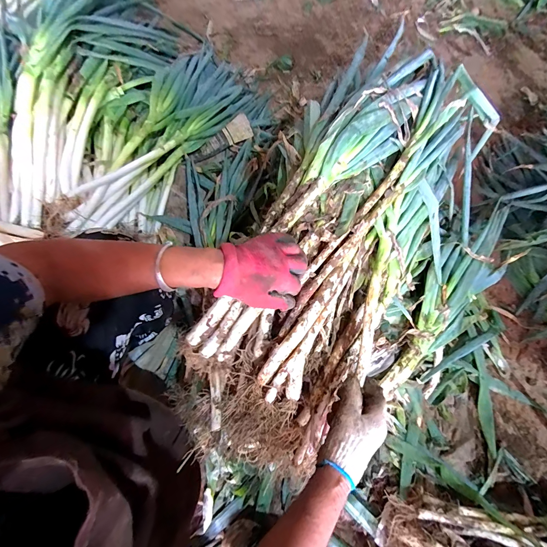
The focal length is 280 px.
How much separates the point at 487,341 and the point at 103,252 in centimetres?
86.9

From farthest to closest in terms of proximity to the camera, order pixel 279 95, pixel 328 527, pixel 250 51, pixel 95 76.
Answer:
pixel 250 51
pixel 279 95
pixel 95 76
pixel 328 527

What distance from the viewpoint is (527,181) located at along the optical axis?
90.7cm

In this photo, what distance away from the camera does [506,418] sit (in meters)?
0.72

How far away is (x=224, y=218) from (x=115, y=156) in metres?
0.33

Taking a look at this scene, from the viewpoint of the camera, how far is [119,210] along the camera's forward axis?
2.360ft

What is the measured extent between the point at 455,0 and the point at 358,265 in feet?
6.12

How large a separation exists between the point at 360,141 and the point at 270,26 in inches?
49.88

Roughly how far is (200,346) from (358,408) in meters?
0.24

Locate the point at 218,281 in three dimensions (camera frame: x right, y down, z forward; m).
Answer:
(-0.069, 0.011, 0.350)

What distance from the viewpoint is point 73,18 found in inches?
27.84

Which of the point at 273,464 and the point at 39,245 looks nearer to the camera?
the point at 39,245

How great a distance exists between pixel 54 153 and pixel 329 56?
122.7 centimetres

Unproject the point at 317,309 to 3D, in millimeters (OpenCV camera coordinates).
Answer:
(68, 55, 436)

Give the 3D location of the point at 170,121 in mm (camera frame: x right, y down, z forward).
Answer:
(-303, -449, 832)

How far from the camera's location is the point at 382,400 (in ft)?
1.29

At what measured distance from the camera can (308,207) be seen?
0.47 meters

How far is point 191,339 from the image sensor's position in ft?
1.39

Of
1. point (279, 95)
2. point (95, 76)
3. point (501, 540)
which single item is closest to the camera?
point (501, 540)

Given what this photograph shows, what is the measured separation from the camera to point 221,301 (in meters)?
0.43

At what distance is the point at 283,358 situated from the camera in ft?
1.36

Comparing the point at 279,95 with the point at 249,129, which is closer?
the point at 249,129

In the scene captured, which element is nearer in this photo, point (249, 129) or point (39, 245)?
point (39, 245)
